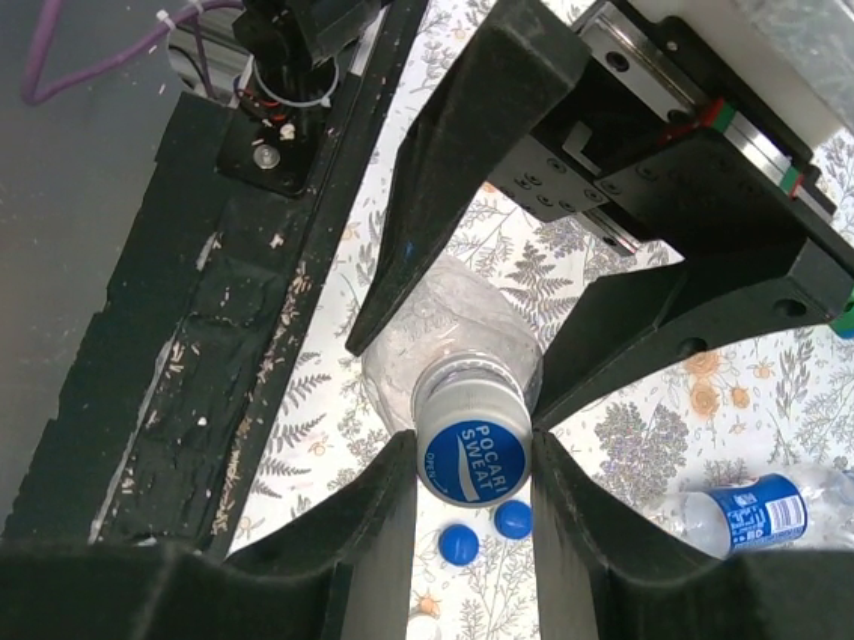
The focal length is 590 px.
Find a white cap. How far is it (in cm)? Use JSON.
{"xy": [473, 425], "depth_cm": 14.0}
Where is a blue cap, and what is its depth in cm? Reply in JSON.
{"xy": [449, 545], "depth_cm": 7.9}
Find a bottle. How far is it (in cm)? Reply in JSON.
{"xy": [805, 503], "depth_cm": 48.0}
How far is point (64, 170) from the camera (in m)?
0.43
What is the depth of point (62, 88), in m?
0.44
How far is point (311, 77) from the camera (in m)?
0.45
